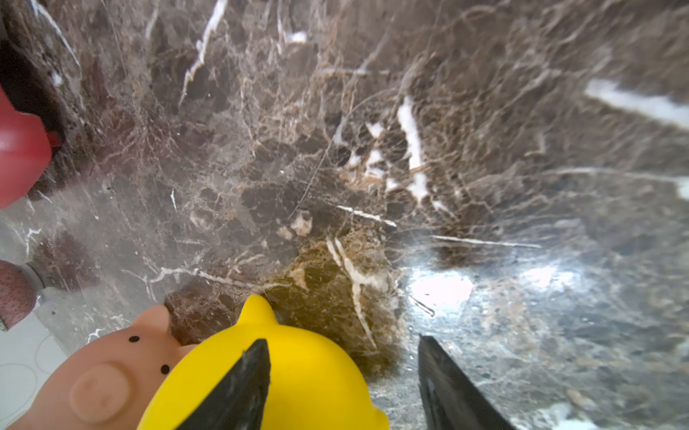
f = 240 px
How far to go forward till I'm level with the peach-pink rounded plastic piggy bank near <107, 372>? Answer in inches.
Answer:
2.0 inches
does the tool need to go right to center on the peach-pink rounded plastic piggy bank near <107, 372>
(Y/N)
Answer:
N
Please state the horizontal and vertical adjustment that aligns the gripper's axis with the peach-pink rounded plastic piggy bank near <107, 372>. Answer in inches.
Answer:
7.1 inches left and 3.8 inches down
